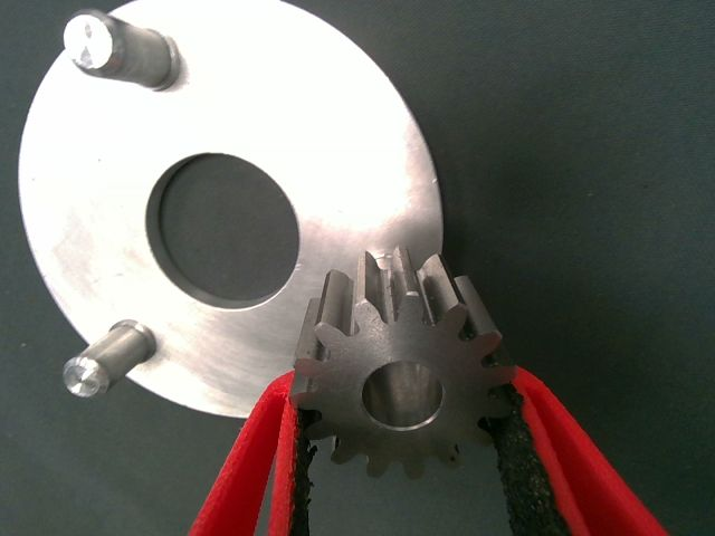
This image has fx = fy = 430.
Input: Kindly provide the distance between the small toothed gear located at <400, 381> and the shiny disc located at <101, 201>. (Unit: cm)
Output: approximately 11.0 cm
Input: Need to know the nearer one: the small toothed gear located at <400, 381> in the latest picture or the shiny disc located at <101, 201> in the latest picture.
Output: the small toothed gear
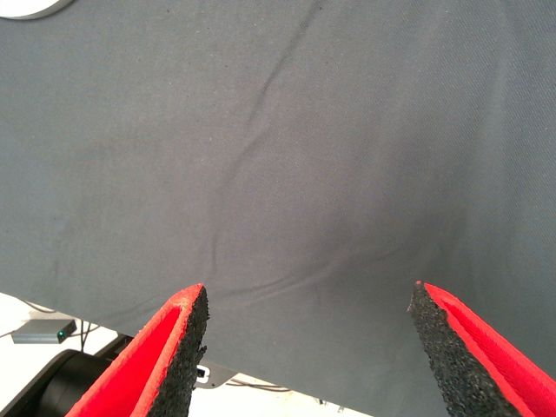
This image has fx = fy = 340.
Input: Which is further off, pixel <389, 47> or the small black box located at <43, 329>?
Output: the small black box located at <43, 329>
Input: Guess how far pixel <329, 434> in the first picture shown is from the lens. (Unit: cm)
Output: approximately 8.1 cm
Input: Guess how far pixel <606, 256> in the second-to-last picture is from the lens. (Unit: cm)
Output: approximately 13.1 cm
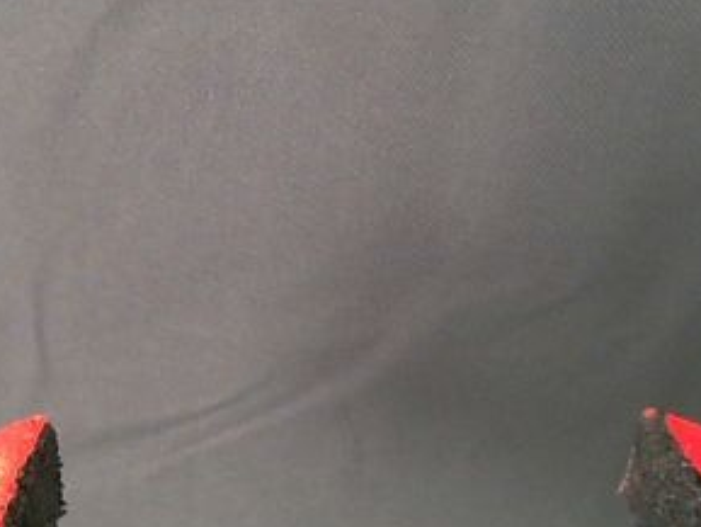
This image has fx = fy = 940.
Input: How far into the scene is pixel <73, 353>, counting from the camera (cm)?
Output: approximately 22.0 cm
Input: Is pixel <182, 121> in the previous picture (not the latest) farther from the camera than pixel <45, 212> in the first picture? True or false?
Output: true
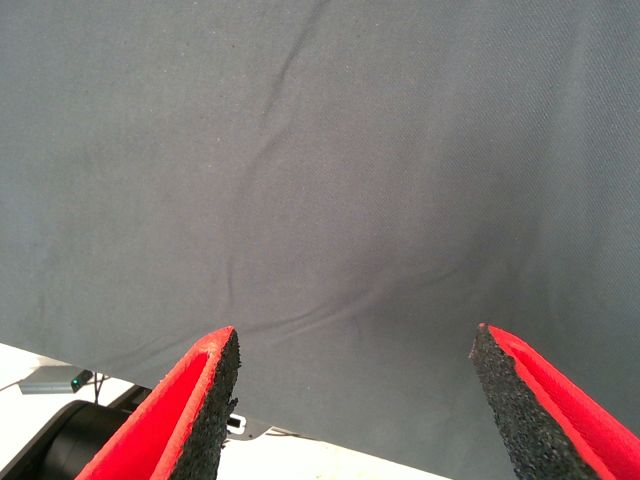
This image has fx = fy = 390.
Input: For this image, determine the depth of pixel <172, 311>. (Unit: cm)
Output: approximately 23.4 cm
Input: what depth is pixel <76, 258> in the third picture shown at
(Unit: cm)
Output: approximately 21.2 cm
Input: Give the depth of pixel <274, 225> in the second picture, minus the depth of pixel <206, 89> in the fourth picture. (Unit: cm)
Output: 3.5 cm
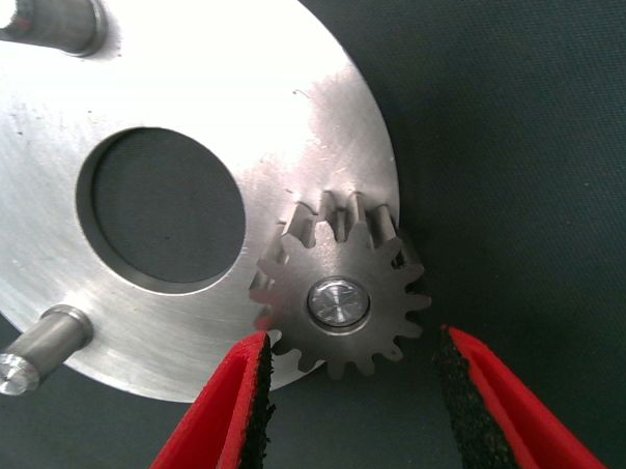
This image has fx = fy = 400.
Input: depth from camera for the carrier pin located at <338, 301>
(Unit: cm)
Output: approximately 9.2 cm
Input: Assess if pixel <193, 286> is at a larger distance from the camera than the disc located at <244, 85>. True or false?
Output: true
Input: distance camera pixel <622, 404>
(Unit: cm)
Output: approximately 13.5 cm
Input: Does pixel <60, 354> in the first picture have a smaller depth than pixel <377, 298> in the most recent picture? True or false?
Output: false
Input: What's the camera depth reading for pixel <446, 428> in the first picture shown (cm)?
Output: approximately 8.2 cm
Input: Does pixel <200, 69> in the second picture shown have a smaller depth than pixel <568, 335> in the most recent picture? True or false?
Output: false
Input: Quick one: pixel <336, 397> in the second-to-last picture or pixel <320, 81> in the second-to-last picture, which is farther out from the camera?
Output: pixel <336, 397> in the second-to-last picture
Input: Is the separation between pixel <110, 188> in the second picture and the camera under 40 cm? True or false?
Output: true
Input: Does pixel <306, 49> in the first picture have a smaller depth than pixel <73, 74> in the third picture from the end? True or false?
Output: true
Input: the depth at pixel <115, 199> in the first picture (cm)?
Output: approximately 13.3 cm
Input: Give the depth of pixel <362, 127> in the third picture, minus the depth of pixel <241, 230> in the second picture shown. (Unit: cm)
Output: -3.1 cm
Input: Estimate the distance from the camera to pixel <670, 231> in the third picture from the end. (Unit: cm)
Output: approximately 20.5 cm
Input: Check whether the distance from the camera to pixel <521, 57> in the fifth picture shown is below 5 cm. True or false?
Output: false
